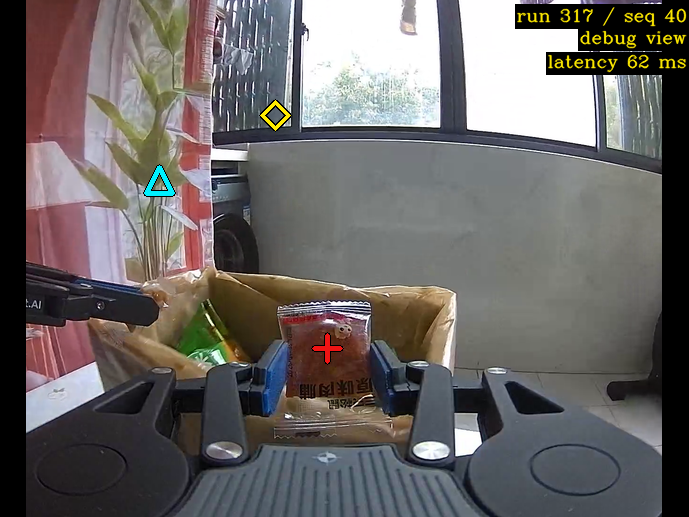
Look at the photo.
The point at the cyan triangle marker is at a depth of 0.7 meters.
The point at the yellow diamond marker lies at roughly 1.7 meters from the camera.
